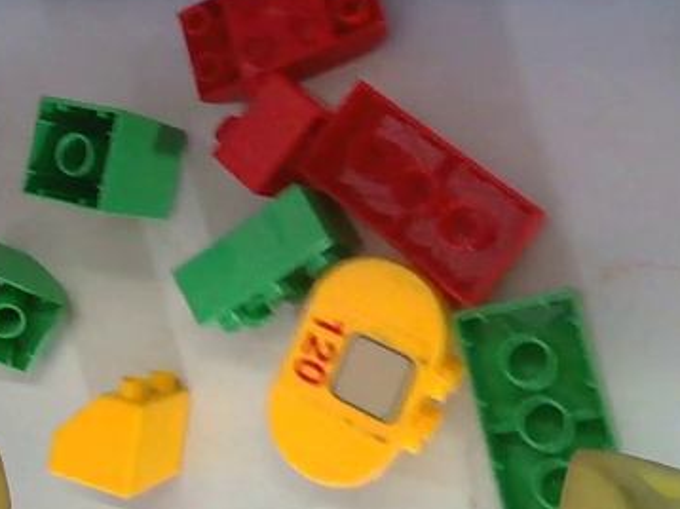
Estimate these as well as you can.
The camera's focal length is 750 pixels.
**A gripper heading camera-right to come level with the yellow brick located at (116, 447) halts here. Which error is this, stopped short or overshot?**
overshot

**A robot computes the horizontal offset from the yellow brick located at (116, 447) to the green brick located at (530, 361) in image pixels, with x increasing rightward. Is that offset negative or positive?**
positive

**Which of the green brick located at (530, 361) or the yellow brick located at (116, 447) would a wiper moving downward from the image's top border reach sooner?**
the green brick

